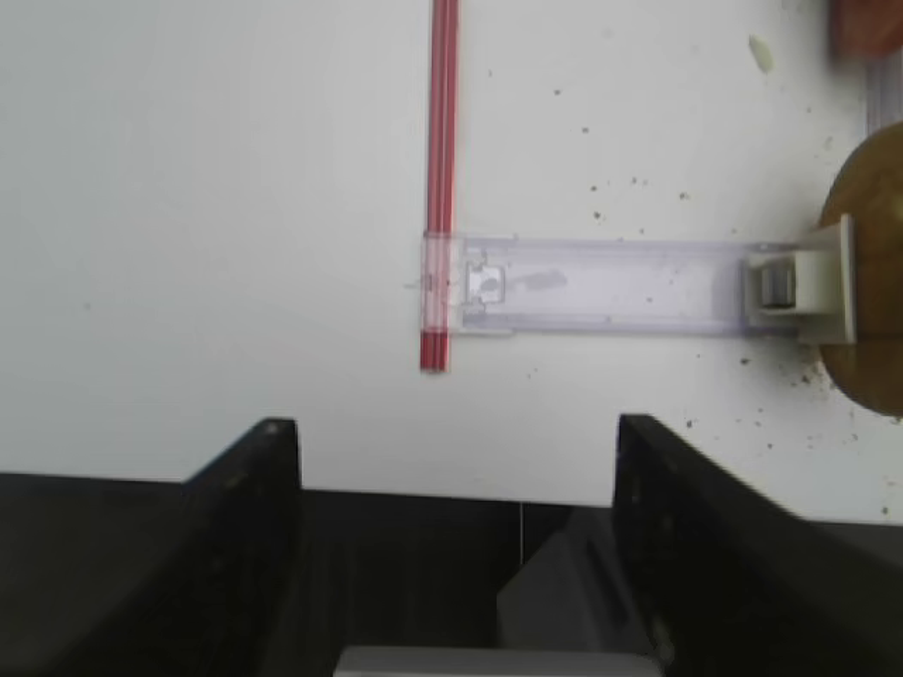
> I need to line up with the red strip at column 443, row 71. How far sideways? Answer in a sentence.
Relative to the jaws, the side-to-side position of the red strip at column 443, row 71 is 0.1 inches left.
> Where is the red strip at column 443, row 71 vertically relative to where my hand is pointing, in the wrist camera image? Answer in a sentence.
In the wrist camera image, the vertical offset of the red strip at column 443, row 71 from the gripper's pointing line is 2.2 inches up.
> Forward gap along the gripper's pointing direction between gripper tips and the red strip at column 443, row 71? Answer in a sentence.
In the gripper's forward direction, the gap from the tips to the red strip at column 443, row 71 measures 7.4 inches.
